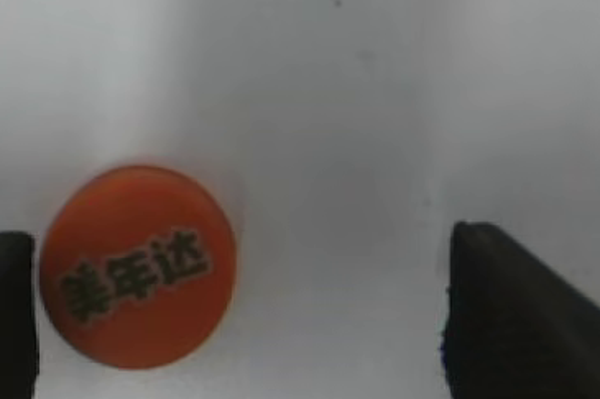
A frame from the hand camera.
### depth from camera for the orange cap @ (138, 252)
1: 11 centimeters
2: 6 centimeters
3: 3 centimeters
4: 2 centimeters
1

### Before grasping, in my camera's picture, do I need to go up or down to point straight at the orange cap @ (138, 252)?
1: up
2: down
1

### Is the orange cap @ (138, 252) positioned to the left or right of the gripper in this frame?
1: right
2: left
2

